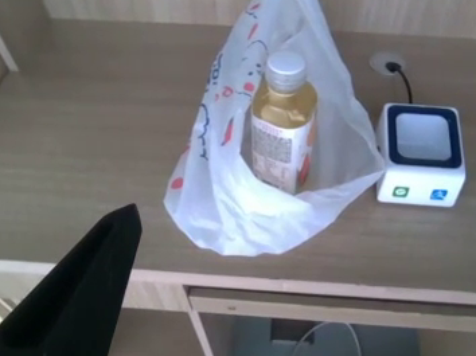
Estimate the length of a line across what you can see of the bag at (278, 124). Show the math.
Physical size ≈ 21.7 cm
Edge pixels: (204, 97), (383, 163)
Size in pixels = √((383 - 204)² + (163 - 97)²) = 191 px
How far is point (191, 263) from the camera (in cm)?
49.5
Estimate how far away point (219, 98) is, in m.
0.48
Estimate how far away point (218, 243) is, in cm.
46.9
